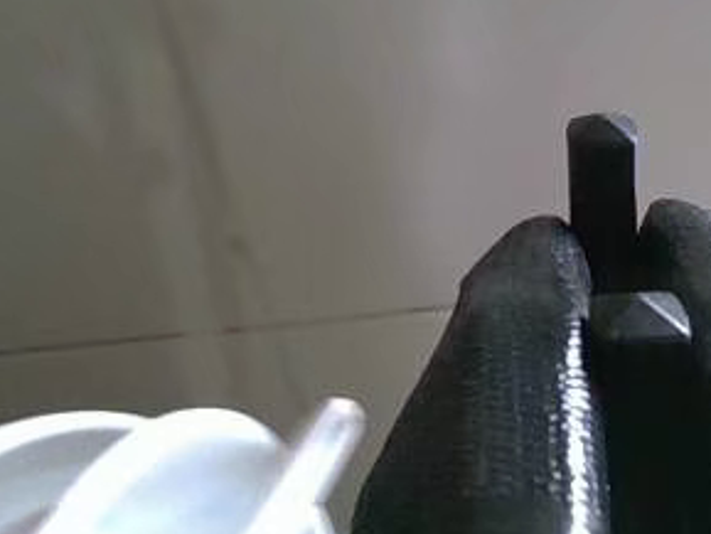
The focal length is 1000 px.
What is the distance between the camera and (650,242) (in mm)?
88

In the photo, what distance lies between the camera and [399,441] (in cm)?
6.6

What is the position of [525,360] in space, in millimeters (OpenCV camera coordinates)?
(11, 6, 68)

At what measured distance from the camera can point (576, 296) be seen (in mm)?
78

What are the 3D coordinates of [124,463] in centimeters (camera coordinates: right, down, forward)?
(-4.4, 3.8, 21.4)

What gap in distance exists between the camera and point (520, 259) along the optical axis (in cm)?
8.3

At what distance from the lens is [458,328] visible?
0.240ft

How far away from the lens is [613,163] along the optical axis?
3.56 inches

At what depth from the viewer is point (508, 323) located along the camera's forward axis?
72 mm

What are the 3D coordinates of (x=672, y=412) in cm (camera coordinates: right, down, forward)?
(2.2, 1.0, 6.9)

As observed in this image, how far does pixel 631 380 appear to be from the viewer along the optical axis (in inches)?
2.73

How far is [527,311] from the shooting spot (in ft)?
0.241
